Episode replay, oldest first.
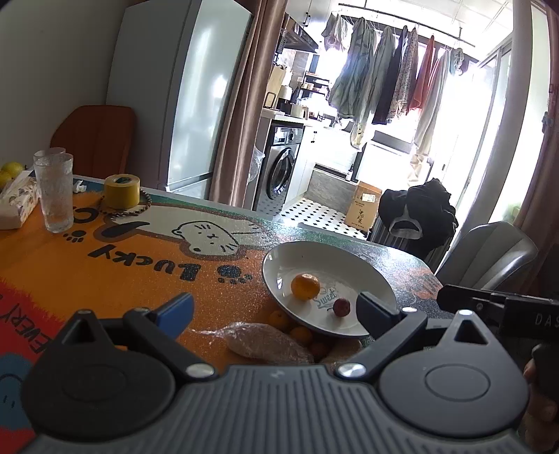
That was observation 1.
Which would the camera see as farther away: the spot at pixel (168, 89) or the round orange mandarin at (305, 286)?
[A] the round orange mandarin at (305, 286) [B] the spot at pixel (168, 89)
B

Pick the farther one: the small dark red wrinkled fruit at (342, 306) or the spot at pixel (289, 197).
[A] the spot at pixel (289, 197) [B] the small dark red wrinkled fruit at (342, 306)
A

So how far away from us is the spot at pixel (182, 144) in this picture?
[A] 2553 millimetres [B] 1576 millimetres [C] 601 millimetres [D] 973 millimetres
D

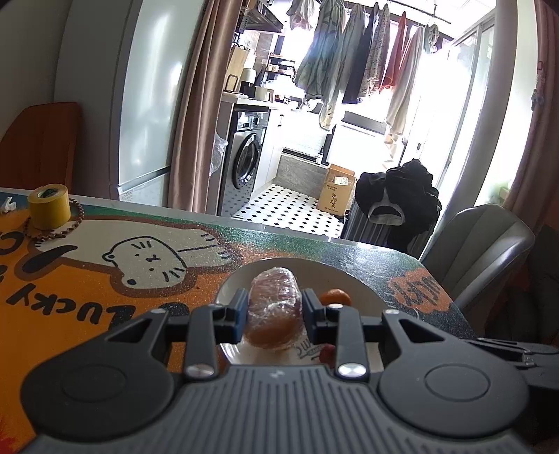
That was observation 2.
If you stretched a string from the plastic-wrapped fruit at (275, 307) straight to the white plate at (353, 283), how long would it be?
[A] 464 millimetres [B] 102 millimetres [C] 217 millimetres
C

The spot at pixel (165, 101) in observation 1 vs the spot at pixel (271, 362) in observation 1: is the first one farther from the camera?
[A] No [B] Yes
B

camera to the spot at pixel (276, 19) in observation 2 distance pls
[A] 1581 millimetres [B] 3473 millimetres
A

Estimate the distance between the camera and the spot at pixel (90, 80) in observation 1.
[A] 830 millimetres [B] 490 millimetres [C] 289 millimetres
A

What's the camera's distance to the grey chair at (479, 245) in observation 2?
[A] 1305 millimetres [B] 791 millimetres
B

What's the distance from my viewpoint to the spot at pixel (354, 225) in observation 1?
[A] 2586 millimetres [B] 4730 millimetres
A

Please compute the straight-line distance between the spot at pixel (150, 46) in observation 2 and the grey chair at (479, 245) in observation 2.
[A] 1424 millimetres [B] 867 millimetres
A

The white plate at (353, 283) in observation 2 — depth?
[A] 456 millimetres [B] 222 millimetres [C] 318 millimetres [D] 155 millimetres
C

